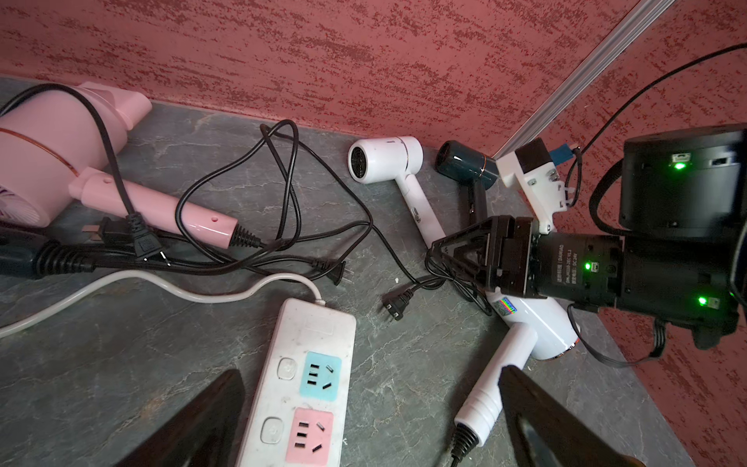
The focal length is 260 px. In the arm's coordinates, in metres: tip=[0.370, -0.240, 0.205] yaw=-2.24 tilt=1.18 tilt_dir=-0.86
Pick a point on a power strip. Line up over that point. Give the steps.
Power strip: pixel (297, 417)
Going straight down, the gripper lands at: (287, 420)
Offset right in the picture ≈ 0.007 m
Offset up in the picture ≈ 0.002 m
Picture right, in the arm's axes = (cos(yaw), sin(yaw)) = (cos(-2.24), sin(-2.24)) = (-0.620, -0.784)
Picture up, in the arm's axes = (-sin(yaw), cos(yaw)) = (0.784, -0.620)
Move = offset right * picture right + offset up * picture up = 0.007 * (-0.620, -0.784) + 0.002 * (0.784, -0.620) = (-0.003, -0.007) m
New position = tip + move = (0.370, -0.240) + (-0.003, -0.007) = (0.367, -0.247) m
Distance to move = sqrt((-0.003)^2 + (-0.007)^2) = 0.008 m
Lined up before moving (within 0.02 m)? 0.008 < 0.02, so yes
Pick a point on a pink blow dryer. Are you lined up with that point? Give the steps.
Pink blow dryer: pixel (63, 164)
Going straight down, the gripper lands at: (287, 420)
Offset right in the picture ≈ -0.221 m
Offset up in the picture ≈ 0.160 m
Picture right, in the arm's axes = (cos(yaw), sin(yaw)) = (cos(-2.24), sin(-2.24)) = (-0.620, -0.784)
Picture up, in the arm's axes = (-sin(yaw), cos(yaw)) = (0.784, -0.620)
Move = offset right * picture right + offset up * picture up = -0.221 * (-0.620, -0.784) + 0.160 * (0.784, -0.620) = (0.262, 0.074) m
New position = tip + move = (0.370, -0.240) + (0.262, 0.074) = (0.632, -0.166) m
Distance to move = sqrt(0.262^2 + 0.074^2) = 0.272 m
Lined up (within 0.02 m)? 0.272 >= 0.02, so no
